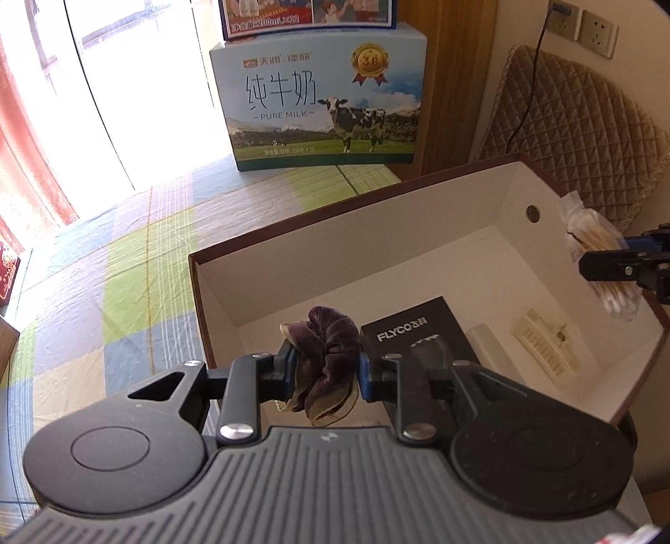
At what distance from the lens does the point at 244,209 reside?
0.41m

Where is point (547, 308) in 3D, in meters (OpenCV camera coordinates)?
(0.253, 0.048, 0.295)

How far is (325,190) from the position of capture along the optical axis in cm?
42.7

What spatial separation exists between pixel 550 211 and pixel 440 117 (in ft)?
1.68

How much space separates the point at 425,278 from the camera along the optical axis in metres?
0.33

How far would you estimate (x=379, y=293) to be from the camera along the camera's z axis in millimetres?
320

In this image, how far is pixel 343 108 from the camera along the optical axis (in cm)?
38.3

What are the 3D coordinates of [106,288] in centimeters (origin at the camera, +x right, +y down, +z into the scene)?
(-29.6, 2.9, 33.9)

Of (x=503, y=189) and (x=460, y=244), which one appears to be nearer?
(x=503, y=189)

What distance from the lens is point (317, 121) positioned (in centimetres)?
39.8

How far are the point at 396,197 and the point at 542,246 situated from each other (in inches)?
7.78

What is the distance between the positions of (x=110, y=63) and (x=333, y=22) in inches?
50.34

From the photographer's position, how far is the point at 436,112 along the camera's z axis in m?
0.66

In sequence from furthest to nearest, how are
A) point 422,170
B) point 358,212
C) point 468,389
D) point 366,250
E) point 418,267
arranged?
point 422,170, point 418,267, point 366,250, point 358,212, point 468,389

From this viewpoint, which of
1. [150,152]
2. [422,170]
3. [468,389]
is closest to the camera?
[468,389]

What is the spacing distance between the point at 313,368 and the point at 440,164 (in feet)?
2.69

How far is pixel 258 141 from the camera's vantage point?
0.42 meters

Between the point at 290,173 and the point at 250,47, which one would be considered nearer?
the point at 250,47

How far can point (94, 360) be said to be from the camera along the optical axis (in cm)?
27.9

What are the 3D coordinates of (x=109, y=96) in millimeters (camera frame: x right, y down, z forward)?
(-998, -774, 1002)

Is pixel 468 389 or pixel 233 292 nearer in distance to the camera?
pixel 468 389

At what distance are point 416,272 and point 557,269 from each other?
6.68 inches

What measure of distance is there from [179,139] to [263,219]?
1314mm
